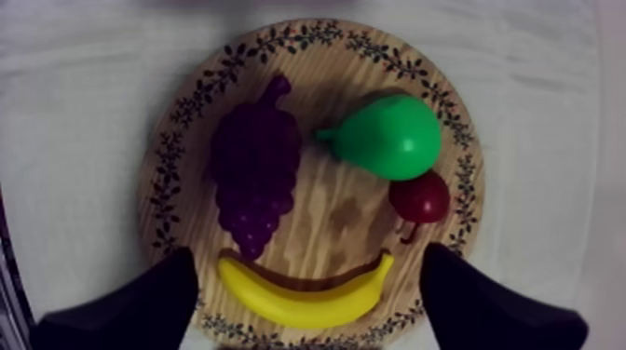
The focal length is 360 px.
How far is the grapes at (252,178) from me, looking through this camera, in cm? 23.3cm
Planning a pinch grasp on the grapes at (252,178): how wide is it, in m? 0.061m
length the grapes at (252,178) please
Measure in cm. 11.8cm
